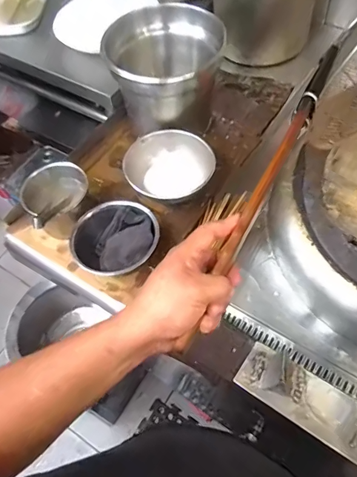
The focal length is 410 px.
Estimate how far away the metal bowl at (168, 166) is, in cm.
79.3
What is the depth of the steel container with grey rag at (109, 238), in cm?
72.2
